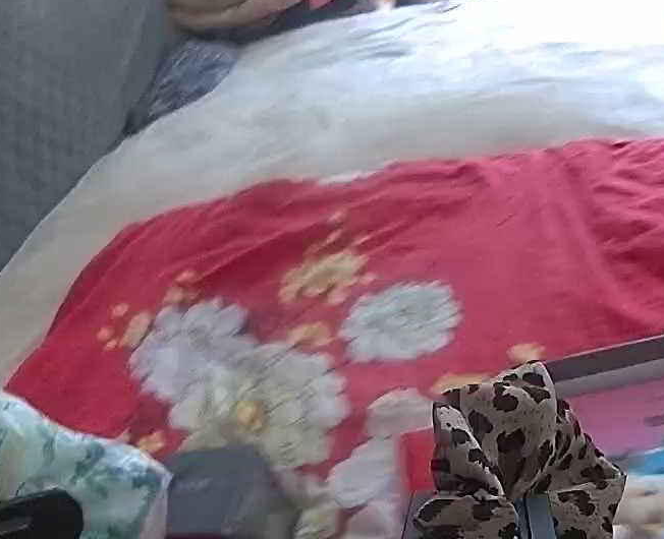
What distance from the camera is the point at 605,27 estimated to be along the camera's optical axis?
1.205m

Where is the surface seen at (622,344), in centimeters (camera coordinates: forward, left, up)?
(39.6, -19.8, -4.9)

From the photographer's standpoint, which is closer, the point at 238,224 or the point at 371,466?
the point at 371,466

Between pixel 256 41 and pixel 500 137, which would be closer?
pixel 500 137

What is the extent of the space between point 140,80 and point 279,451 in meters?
1.372

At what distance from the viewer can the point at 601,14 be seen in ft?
4.319

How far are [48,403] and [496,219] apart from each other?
0.499m

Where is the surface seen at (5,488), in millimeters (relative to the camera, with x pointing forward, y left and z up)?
(170, 106, -62)

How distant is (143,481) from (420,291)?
410 millimetres

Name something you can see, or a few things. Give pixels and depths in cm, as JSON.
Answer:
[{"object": "leopard-print scrunchie", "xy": [514, 477], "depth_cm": 11.8}]

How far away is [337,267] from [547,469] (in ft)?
1.729

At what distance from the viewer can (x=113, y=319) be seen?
0.678 metres

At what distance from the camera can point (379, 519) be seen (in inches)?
14.62

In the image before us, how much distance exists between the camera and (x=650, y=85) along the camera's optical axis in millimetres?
874

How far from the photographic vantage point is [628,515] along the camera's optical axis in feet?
0.935

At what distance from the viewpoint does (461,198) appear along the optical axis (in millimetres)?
689

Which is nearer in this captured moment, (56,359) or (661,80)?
(56,359)

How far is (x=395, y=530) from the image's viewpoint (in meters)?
0.360
